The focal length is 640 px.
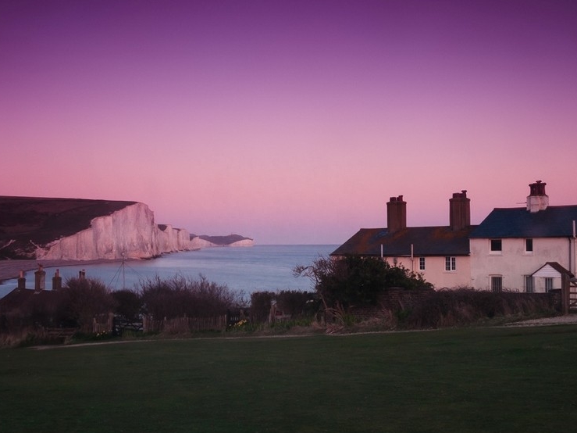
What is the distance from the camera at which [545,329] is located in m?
18.7

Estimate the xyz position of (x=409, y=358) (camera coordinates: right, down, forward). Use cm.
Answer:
(270, 317, 1414)

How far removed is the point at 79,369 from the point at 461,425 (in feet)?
33.1

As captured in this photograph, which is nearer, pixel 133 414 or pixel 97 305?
pixel 133 414

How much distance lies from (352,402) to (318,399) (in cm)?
59

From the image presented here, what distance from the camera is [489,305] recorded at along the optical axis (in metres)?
26.7

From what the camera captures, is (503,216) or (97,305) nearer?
(97,305)

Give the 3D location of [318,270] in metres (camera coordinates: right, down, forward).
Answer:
(1.53, 2.82, 32.80)

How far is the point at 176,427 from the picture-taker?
786cm

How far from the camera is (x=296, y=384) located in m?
11.0

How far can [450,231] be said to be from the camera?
5443 cm

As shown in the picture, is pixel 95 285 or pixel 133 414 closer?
pixel 133 414

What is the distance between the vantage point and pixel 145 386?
11.5m

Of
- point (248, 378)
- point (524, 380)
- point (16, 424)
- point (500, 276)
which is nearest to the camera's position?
point (16, 424)

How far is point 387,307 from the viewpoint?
29.8 m

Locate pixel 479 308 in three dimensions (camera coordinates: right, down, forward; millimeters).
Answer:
(7995, 3847, 26548)

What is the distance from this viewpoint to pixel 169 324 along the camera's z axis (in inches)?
1317

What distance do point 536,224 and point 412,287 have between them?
788 inches

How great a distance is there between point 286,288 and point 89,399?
224 ft

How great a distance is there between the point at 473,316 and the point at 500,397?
17.3 metres

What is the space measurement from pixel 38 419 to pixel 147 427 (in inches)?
70.0

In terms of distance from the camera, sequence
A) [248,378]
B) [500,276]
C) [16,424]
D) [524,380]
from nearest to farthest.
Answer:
[16,424], [524,380], [248,378], [500,276]

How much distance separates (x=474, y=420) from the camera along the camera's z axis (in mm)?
7617
